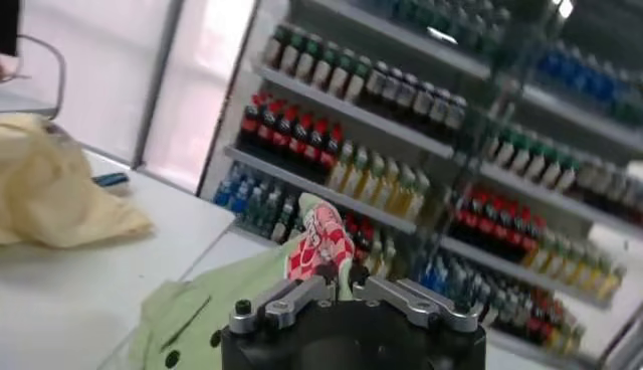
1. Please compute the straight-line distance between the surface at <72, 259> and the surface at <512, 249>. (Unit: m)
about 1.59m
2. For the log: distance between the surface at <241, 215> and the surface at <239, 128>? (Unit: m)
about 0.37m
3. Give me the range from the camera to the surface at <334, 141>. (Unit: m)
about 1.37m
